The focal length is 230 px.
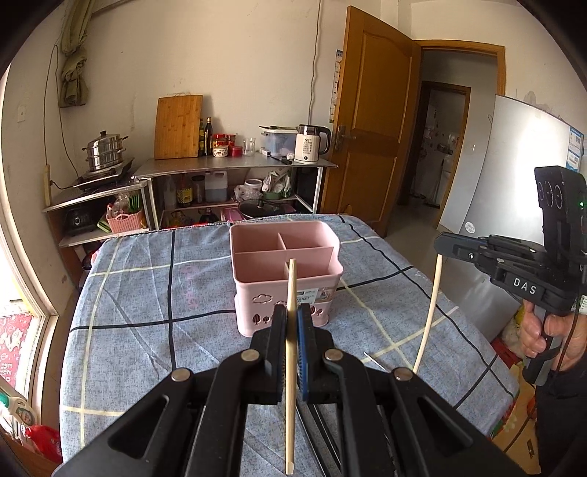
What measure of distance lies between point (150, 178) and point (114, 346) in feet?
3.206

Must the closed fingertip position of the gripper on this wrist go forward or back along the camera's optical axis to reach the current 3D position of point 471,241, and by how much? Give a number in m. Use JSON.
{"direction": "forward", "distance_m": 0.019}

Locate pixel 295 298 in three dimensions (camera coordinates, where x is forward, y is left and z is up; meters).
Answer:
(0.129, -0.003, -0.026)

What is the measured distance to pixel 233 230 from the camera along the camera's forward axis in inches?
12.26

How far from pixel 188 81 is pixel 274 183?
982mm

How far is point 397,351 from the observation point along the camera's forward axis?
0.309m

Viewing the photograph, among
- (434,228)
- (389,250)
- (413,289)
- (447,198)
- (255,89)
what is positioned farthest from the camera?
(434,228)

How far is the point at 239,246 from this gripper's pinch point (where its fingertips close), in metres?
0.210

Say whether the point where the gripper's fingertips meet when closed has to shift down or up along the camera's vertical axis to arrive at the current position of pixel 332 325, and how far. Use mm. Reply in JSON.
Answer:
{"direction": "down", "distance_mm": 84}

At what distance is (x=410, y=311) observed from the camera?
37.8 centimetres

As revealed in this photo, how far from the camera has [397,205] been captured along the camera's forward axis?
2.996m

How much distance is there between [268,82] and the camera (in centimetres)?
124.6

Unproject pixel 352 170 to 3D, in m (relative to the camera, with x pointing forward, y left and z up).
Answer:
(1.518, -0.446, 0.589)

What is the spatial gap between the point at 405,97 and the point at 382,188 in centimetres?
81.6

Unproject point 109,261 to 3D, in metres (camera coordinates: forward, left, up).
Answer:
(0.402, 0.423, -0.021)

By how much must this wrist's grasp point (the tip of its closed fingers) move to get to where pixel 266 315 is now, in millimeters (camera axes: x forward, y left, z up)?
(178, 34, -54)

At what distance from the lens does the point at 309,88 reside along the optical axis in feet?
4.501

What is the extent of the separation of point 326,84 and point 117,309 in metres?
1.876

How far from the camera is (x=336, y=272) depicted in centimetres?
31.9

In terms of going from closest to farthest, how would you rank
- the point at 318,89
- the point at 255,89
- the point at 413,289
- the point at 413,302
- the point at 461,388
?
1. the point at 461,388
2. the point at 413,302
3. the point at 413,289
4. the point at 255,89
5. the point at 318,89

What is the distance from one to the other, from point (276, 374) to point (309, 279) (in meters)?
0.210

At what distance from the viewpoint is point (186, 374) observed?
6.5 centimetres

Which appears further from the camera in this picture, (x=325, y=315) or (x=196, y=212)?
(x=196, y=212)

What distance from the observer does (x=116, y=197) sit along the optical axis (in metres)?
0.959

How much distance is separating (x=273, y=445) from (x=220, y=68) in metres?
1.751

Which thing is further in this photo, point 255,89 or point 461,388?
point 255,89

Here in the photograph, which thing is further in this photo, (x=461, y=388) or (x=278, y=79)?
(x=278, y=79)
